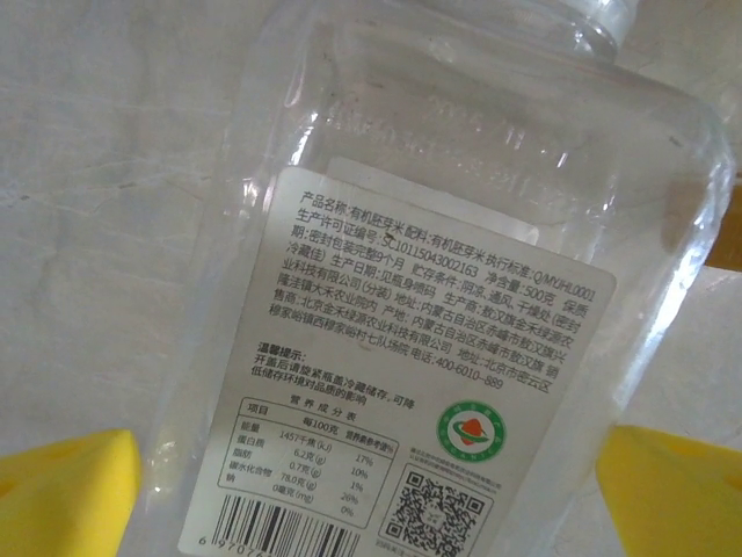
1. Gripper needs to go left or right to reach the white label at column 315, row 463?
Left, as far as I can tell.
